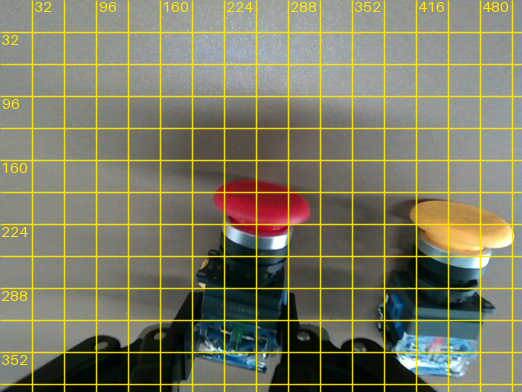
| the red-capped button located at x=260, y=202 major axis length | 0.039 metres |
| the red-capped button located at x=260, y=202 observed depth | 0.122 metres |
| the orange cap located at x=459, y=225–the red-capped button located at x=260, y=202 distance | 0.084 metres |
